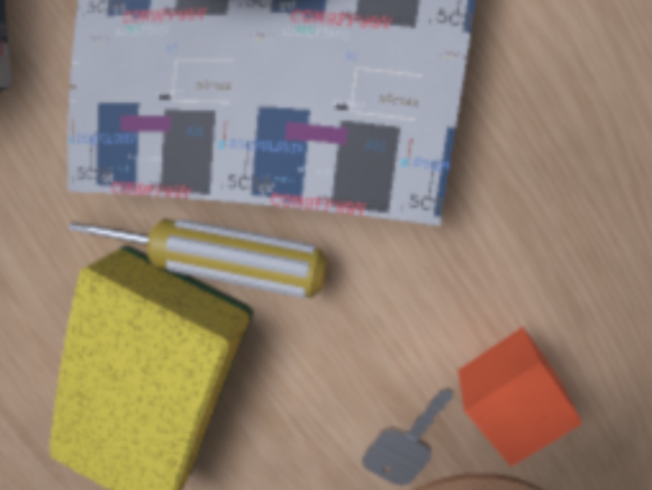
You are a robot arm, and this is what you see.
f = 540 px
the book at (291, 57) distance from lens (centimetres) ... 17
the screwdriver at (229, 255) range from camera (centimetres) ... 19
depth of the sponge at (142, 375) (centimetres) ... 19
point (573, 209) z-depth (centimetres) ... 19
distance from camera to the key at (404, 447) (centimetres) ... 22
camera range to the cube at (517, 398) (centimetres) ... 18
viewer distance to point (334, 19) (centimetres) ... 17
